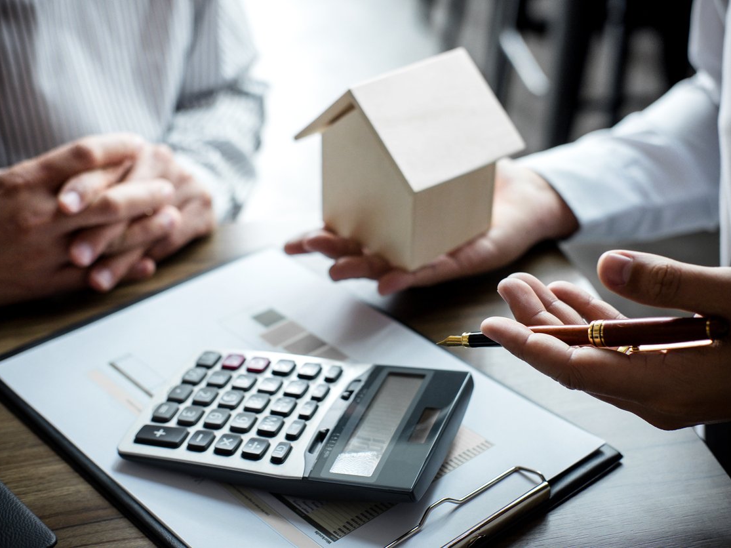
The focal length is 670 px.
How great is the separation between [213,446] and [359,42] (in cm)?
287

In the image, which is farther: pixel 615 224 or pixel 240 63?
pixel 240 63

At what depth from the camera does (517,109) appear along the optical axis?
2.48 m

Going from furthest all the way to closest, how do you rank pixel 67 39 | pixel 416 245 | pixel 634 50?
1. pixel 634 50
2. pixel 67 39
3. pixel 416 245

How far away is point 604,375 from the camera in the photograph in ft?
1.28

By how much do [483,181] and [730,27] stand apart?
33 cm

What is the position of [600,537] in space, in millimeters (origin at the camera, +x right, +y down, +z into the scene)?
(145, 163, 415)

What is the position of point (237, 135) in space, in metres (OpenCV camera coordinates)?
(-0.20, -0.21, 1.04)

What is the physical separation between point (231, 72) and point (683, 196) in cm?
69

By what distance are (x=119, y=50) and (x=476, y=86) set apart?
595 mm

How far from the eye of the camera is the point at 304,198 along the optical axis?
7.06 feet

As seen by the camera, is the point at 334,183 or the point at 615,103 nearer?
the point at 334,183

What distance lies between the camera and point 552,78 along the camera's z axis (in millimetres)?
1809

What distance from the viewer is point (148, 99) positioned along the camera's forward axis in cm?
102

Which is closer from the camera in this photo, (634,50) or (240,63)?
(240,63)

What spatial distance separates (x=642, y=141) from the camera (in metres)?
0.81

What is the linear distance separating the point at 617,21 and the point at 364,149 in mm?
1526

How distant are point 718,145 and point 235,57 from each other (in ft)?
2.33

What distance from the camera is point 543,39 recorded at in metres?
2.30

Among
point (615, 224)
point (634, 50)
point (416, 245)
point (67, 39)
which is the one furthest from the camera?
point (634, 50)

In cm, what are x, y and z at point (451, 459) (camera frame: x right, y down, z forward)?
(6, 13, 46)

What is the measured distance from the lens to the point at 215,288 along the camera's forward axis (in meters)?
0.66

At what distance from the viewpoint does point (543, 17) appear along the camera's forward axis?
2281 millimetres
